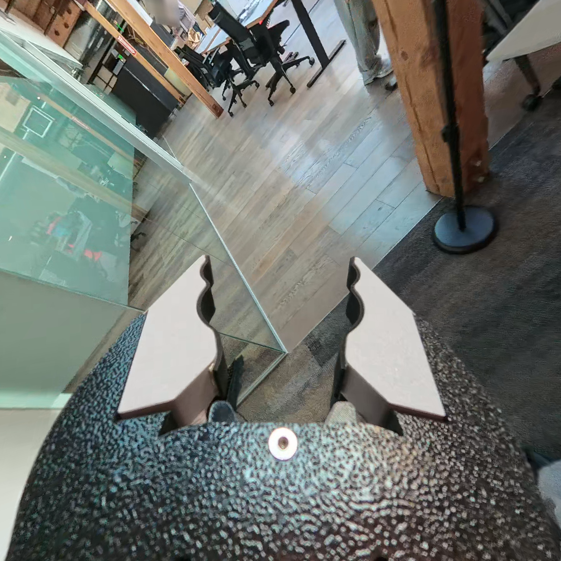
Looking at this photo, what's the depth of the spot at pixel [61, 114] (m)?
2.06 m
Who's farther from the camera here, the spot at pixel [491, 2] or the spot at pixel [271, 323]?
The spot at pixel [271, 323]
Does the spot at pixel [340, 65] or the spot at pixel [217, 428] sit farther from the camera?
The spot at pixel [340, 65]
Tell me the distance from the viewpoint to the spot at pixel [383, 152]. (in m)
1.62 m
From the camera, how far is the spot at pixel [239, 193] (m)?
2.79 m
